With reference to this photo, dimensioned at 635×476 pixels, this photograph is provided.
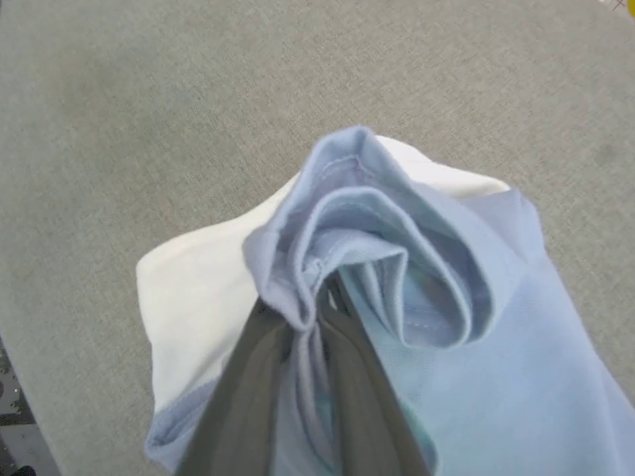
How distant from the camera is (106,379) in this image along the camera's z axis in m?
0.15

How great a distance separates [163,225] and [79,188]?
60 mm

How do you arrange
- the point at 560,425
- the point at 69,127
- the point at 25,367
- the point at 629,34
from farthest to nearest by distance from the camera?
the point at 629,34, the point at 69,127, the point at 25,367, the point at 560,425

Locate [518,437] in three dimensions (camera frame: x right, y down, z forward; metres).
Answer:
(0.081, 0.081, 0.136)

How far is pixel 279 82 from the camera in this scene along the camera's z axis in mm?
196

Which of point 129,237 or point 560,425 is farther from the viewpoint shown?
point 129,237

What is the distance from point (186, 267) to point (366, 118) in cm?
13.0

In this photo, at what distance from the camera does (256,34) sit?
208 millimetres

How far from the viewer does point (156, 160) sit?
182mm

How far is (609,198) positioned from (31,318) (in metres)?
0.32

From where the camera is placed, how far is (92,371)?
0.509 ft

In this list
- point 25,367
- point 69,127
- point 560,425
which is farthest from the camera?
point 69,127

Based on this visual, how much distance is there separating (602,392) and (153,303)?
204 mm

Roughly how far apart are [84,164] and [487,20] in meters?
0.28

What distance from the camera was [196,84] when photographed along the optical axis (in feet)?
0.64

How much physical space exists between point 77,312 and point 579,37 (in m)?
0.36

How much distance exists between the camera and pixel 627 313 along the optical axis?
0.17 metres

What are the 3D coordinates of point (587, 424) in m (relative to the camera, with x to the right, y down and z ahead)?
(0.110, 0.076, 0.137)

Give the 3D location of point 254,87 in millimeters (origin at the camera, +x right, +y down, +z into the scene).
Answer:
(-38, -91, 195)

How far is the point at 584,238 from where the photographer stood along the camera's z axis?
17.6 centimetres

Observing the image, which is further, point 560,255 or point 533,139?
point 533,139

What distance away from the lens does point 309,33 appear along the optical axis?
20.9cm
